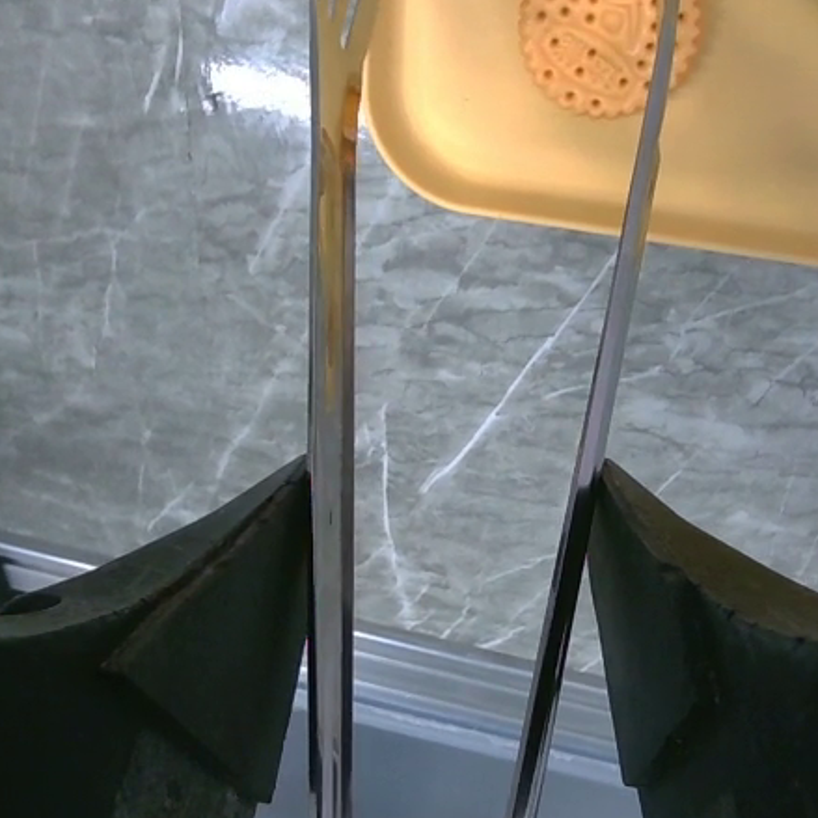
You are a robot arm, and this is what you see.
Would pulling the tray at (807, 155) to the left bring it closer to the centre of the photo?
Yes
Suppose the round brown cookie at (587, 10) moved straight down the image without any sideways drift. Would it end up in the left half of the frame?
No
